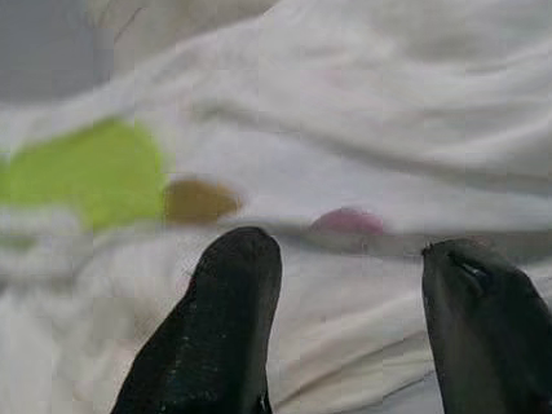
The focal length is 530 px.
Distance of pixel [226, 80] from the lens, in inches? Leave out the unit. 9.0
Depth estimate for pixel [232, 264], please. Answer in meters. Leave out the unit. 0.085
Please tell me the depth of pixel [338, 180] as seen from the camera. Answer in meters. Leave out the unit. 0.174
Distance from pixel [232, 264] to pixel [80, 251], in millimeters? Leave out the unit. 186
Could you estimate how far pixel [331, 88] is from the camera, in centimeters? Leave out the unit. 18.8
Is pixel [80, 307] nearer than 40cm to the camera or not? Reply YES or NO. YES
